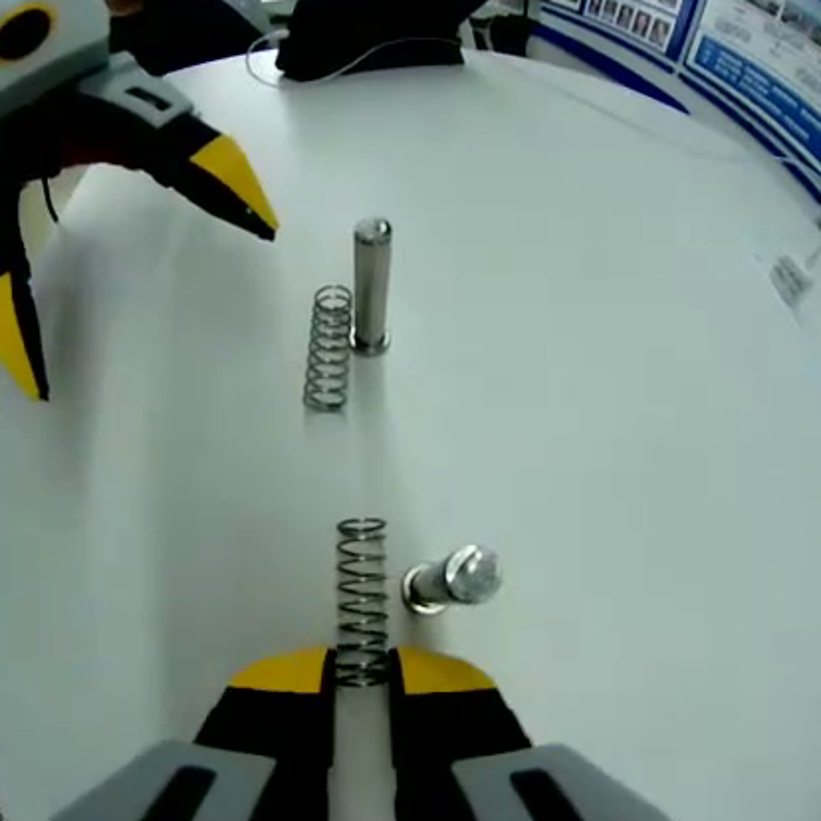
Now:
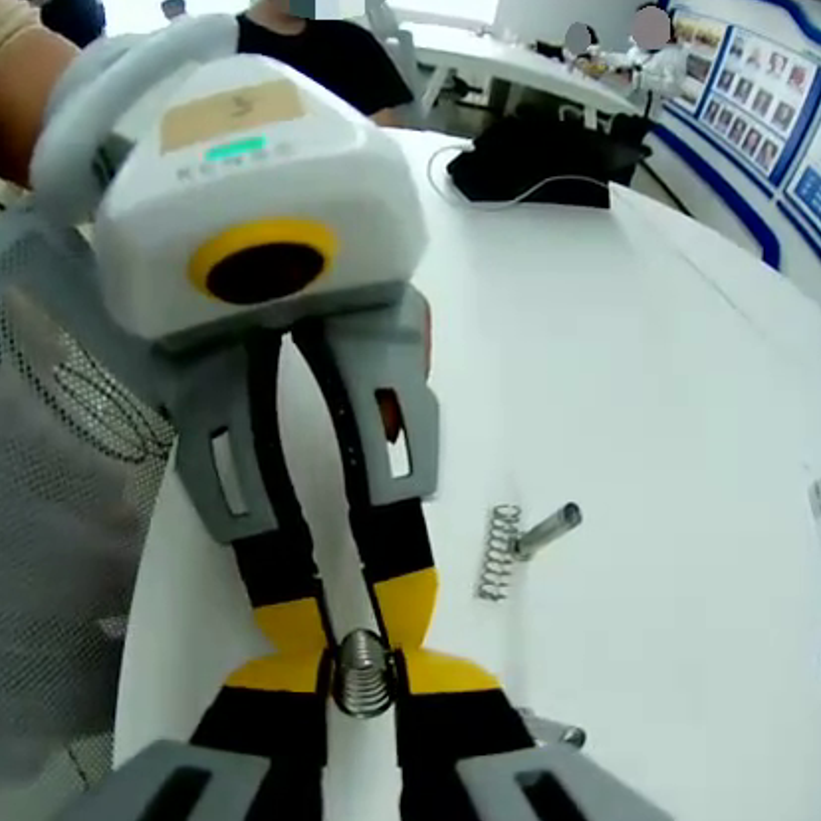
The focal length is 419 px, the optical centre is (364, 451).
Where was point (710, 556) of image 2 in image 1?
[668, 337]
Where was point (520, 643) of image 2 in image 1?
[393, 471]
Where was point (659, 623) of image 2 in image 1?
[619, 422]
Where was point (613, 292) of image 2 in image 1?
[469, 115]
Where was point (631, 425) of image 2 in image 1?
[508, 209]
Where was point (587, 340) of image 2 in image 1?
[437, 150]
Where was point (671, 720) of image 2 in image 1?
[687, 564]
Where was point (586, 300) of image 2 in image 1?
[433, 123]
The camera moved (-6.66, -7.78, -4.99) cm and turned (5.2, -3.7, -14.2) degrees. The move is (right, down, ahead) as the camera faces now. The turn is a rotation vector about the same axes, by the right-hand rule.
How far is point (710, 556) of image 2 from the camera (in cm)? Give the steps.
Same point in image 1: (668, 337)
Lens distortion: too large to triangulate
Estimated depth: about 21.6 cm
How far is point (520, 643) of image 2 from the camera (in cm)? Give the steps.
Same point in image 1: (393, 471)
Lens distortion: too large to triangulate
Estimated depth: about 19.3 cm
